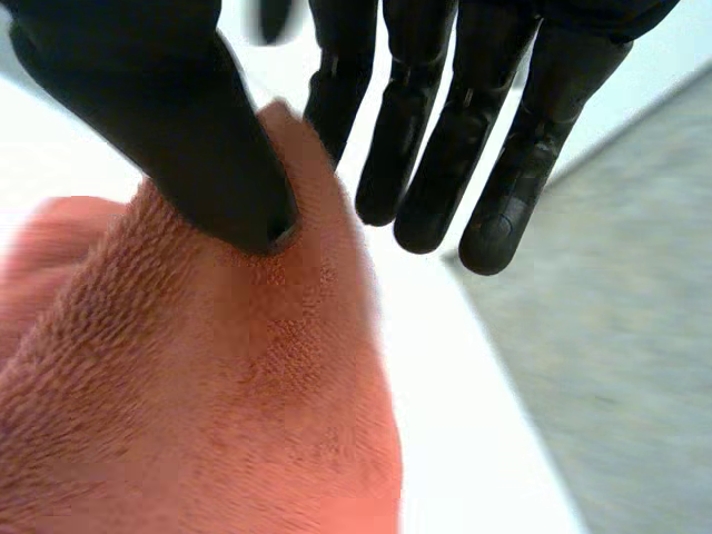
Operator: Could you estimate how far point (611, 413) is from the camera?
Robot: 532 mm
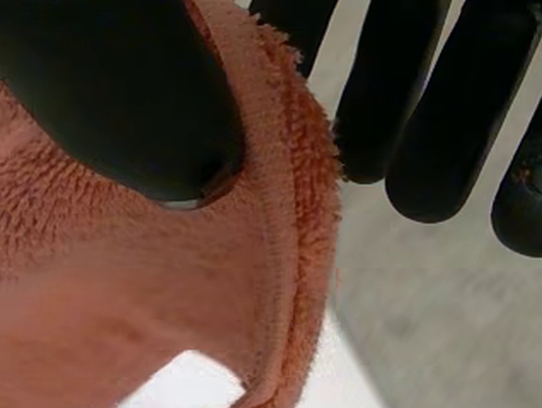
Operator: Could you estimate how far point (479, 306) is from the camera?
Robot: 733 mm
